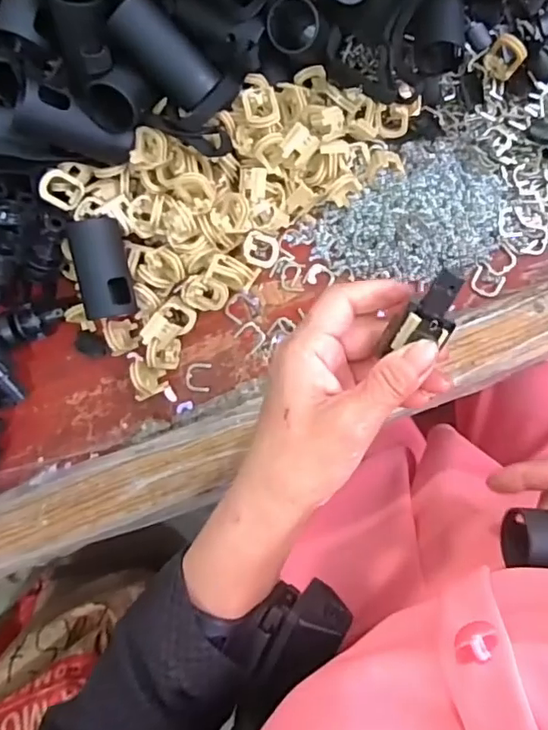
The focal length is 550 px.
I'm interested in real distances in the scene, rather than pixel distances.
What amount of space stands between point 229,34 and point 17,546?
0.349 metres

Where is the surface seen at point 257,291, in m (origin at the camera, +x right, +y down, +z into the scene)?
(-0.008, -0.053, 0.381)

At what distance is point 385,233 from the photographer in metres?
0.345

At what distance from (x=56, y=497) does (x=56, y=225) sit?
17.7cm

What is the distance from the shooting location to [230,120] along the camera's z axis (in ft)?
1.138

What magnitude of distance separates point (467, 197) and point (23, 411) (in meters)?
0.335

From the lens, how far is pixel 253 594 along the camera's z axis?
26.8 centimetres

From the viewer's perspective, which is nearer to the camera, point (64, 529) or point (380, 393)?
point (380, 393)

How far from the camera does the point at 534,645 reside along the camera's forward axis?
180 millimetres

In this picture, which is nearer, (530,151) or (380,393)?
(380,393)

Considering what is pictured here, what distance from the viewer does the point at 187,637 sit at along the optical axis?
0.256m

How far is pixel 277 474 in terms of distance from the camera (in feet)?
0.799

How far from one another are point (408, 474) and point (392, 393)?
19.3 cm

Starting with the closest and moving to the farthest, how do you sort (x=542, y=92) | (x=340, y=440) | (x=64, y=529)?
(x=340, y=440)
(x=542, y=92)
(x=64, y=529)

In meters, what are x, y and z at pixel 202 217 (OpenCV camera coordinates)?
(-0.043, -0.098, 0.358)

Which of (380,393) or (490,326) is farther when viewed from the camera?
(490,326)

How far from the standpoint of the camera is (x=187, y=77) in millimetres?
317

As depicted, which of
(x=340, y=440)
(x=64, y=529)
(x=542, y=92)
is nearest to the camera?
(x=340, y=440)

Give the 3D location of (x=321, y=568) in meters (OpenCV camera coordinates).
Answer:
(0.034, 0.127, 0.364)

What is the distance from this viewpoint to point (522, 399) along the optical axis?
1.402ft

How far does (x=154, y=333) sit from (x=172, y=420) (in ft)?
0.200

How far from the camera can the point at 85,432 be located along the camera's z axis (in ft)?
1.351

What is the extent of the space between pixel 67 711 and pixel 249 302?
9.39 inches
